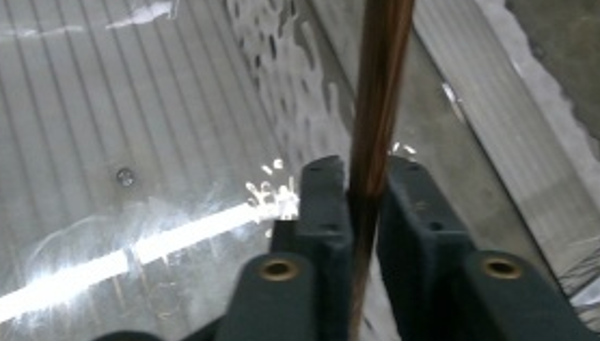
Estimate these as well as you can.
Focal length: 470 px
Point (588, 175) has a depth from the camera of 29.7cm.
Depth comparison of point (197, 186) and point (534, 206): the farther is point (534, 206).
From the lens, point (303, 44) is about 19.1cm away.
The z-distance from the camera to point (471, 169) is 18.6cm.
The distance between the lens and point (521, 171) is 28.6cm.
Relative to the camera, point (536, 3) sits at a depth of 29.4cm.
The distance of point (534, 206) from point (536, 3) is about 13.2cm.
